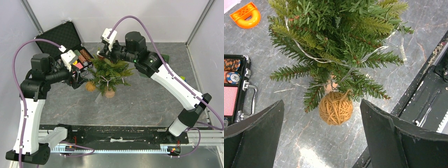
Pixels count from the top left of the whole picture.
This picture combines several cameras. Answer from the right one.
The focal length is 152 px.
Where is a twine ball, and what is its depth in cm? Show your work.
Location: (336, 108)
Endpoints: (319, 109), (353, 107)
Size in pixels = √((353 - 319)² + (109 - 107)²) = 34 px
True size ≈ 5.2 cm
Distance = focal length · true size / size in pixels = 152 · 5.2 / 34 = 23.2 cm
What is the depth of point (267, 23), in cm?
57.1
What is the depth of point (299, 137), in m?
0.460
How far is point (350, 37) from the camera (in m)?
0.191
